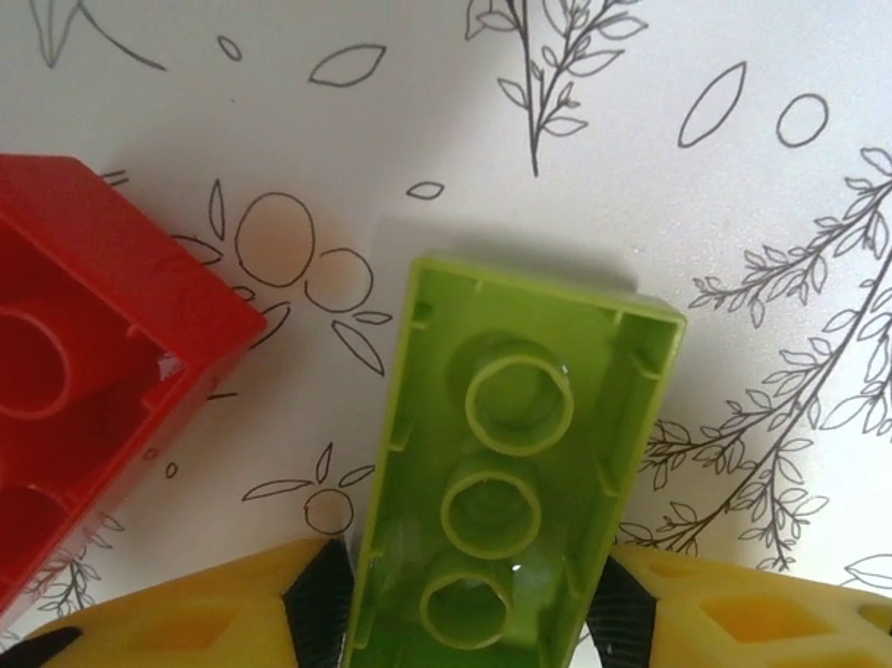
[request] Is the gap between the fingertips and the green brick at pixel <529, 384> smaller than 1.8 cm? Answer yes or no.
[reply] no
